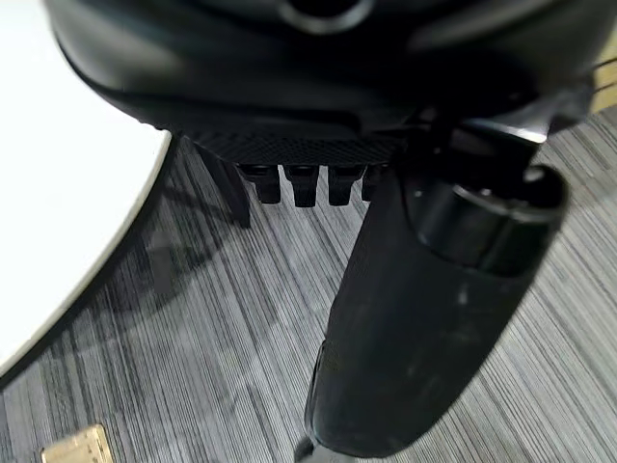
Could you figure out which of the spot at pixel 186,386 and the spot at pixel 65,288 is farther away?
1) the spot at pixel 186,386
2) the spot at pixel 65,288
1

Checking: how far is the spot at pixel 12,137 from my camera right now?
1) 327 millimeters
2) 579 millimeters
1

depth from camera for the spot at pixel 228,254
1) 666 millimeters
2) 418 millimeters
1

